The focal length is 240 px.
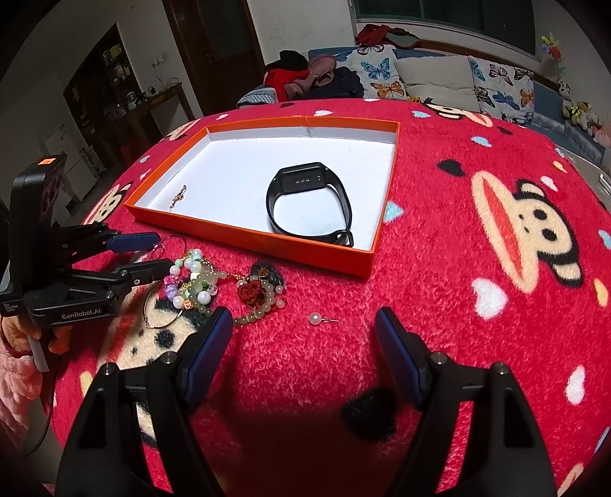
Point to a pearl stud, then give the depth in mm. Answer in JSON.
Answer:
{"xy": [316, 318], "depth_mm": 142}

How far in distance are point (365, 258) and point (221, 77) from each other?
8.448 feet

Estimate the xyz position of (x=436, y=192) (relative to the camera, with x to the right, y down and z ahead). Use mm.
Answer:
(123, -53, 192)

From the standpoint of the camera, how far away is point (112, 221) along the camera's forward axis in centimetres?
27.8

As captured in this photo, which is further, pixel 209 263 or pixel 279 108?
pixel 279 108

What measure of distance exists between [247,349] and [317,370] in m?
0.046

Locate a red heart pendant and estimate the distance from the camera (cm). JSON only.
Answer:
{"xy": [250, 292], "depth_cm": 15.0}

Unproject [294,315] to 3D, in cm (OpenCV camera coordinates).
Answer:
(-0.8, 4.3, 14.6)

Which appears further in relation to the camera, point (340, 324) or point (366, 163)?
point (366, 163)

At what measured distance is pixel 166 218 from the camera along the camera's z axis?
196 mm

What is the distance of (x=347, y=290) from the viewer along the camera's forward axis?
0.497 feet

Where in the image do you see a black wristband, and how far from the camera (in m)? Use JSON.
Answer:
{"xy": [309, 202], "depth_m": 0.204}

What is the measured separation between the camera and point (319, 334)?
0.445ft

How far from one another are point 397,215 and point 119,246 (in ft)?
0.868

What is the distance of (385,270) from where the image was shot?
6.09 inches

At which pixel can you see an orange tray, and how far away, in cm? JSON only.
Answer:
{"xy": [267, 244], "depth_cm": 15.9}

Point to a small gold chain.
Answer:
(177, 197)

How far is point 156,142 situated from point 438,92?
10.267 ft

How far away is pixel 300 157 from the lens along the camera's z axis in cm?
25.4

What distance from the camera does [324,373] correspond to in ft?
0.392

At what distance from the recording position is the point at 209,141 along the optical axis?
0.340 metres

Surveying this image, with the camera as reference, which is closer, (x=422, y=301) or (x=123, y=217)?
(x=422, y=301)

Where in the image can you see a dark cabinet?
(114, 88)
